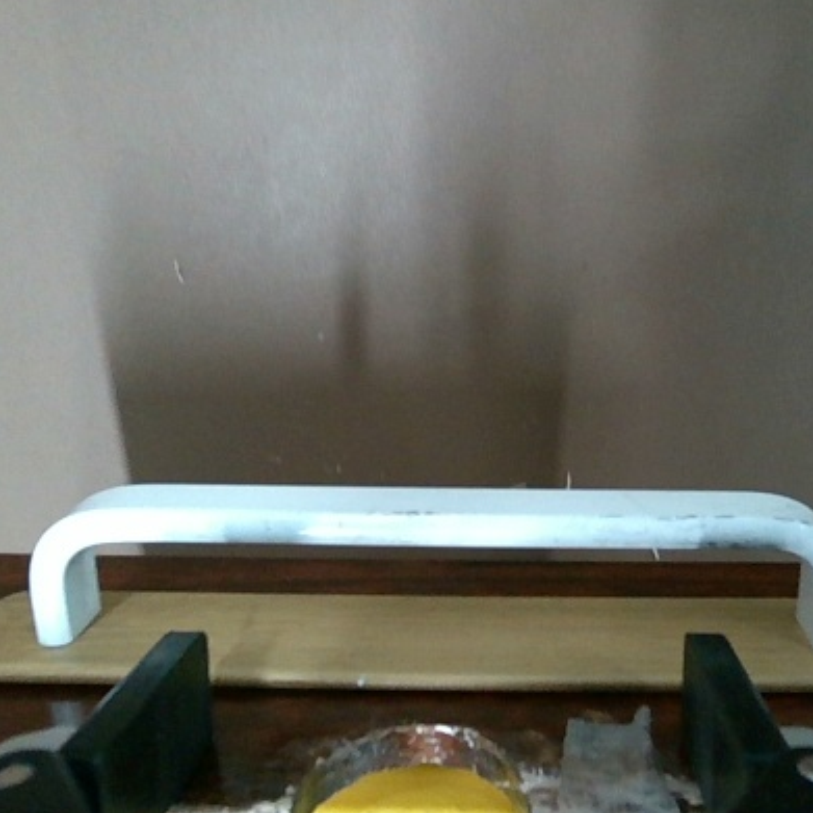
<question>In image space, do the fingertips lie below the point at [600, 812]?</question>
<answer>No.</answer>
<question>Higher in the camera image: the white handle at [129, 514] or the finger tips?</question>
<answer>The white handle at [129, 514] is higher in the camera image.</answer>
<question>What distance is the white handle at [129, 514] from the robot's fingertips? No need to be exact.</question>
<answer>Distance is 7cm.</answer>
